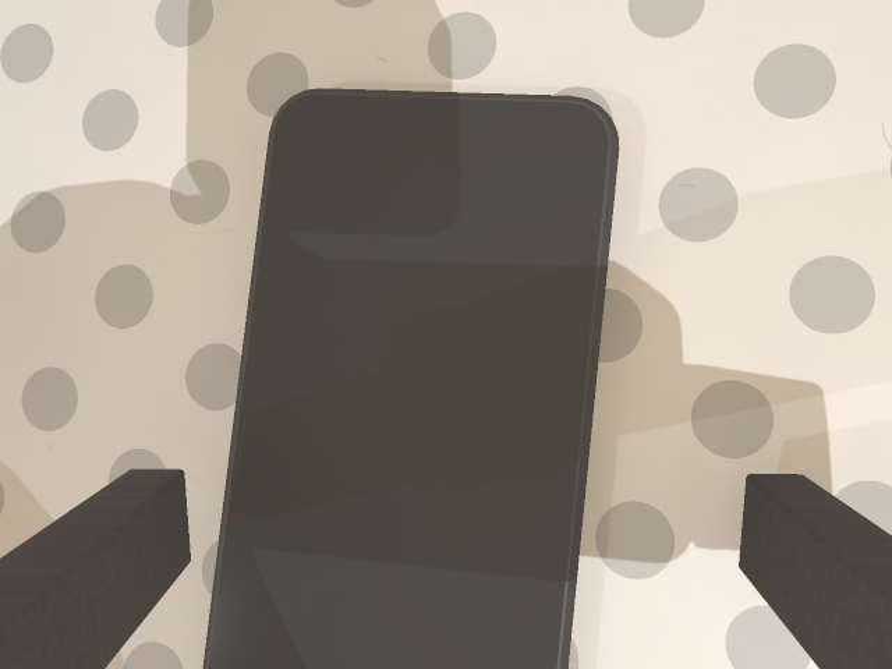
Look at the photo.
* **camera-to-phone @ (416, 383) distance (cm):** 12.0
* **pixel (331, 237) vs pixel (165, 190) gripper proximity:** pixel (331, 237)
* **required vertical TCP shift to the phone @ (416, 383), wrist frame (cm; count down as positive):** -2.0
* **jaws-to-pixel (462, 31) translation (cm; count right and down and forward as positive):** 0.0, -8.7, 3.7
